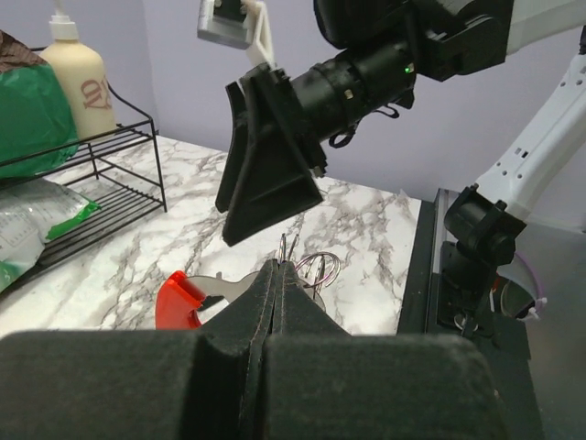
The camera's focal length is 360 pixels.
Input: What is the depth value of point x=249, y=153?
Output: 9.7 inches
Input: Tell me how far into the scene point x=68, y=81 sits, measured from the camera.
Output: 18.3 inches
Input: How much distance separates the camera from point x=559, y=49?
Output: 23.5 inches
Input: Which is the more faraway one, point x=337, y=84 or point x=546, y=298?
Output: point x=546, y=298
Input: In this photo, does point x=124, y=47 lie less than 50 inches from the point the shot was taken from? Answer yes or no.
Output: yes
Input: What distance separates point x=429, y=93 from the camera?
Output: 27.6 inches
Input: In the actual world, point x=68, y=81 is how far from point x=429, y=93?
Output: 24.1 inches
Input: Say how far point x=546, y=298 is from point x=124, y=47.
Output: 37.3 inches
